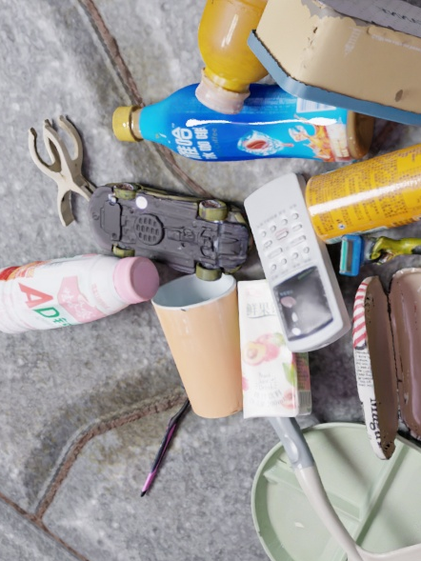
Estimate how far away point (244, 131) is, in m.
0.680
